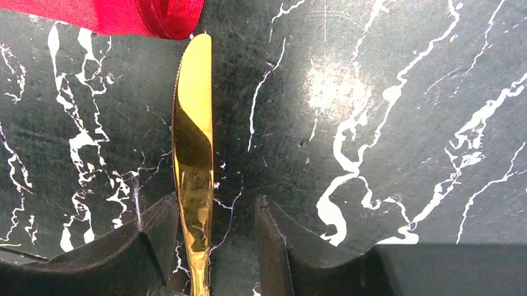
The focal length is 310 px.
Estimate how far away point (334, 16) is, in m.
0.117
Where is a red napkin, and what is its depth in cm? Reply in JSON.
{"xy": [153, 13], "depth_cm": 9.5}
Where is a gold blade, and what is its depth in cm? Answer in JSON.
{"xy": [191, 126], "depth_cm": 13.4}
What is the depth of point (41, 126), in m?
0.157
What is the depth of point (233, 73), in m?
0.133
